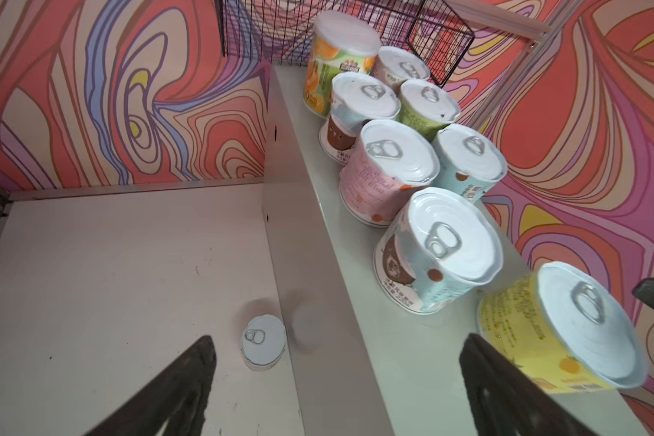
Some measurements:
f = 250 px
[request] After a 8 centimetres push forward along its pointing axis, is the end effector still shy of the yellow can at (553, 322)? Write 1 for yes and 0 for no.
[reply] 0
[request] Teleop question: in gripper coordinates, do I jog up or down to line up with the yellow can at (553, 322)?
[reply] down
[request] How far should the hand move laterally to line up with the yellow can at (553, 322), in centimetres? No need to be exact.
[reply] 14 to the right
